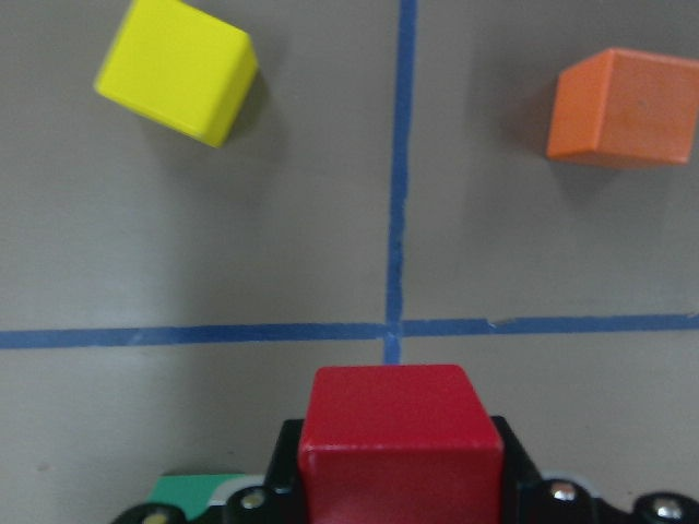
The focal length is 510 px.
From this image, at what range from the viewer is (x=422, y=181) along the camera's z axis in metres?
0.282

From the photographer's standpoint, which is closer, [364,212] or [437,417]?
[437,417]

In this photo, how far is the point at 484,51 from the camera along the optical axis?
10.89 inches

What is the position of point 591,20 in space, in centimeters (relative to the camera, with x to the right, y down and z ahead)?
(13.2, -13.5, 28.0)

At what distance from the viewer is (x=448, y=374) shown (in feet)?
0.542

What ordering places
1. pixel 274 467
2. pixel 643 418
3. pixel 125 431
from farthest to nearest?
pixel 643 418, pixel 125 431, pixel 274 467

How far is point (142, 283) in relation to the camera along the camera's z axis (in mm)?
273

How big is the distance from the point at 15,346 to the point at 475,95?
0.283 m

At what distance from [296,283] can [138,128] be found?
116 millimetres

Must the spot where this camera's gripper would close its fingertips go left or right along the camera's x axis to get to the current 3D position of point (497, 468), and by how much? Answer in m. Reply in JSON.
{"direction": "right", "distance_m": 0.024}

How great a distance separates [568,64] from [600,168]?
6.1cm

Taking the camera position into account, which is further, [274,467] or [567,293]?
[567,293]

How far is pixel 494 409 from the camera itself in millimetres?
301

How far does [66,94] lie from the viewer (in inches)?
10.23

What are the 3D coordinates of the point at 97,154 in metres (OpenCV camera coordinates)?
(-0.133, -0.057, 0.264)

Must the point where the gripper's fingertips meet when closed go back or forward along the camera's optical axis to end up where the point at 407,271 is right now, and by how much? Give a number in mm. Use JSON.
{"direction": "forward", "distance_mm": 126}

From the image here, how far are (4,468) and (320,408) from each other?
237 mm

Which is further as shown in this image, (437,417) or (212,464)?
(212,464)

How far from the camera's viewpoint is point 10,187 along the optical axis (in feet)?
0.858

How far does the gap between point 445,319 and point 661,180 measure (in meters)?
0.151

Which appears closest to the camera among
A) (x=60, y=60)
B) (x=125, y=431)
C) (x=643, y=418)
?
(x=60, y=60)

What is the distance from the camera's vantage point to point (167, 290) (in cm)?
27.5

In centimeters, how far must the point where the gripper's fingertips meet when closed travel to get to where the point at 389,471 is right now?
3.5

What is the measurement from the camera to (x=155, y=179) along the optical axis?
0.268 metres

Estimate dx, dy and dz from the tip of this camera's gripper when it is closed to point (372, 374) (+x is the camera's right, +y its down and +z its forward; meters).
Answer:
(-0.006, -0.021, 0.004)

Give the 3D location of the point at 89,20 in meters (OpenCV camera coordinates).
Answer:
(-0.134, -0.125, 0.257)

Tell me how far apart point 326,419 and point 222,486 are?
0.528 ft
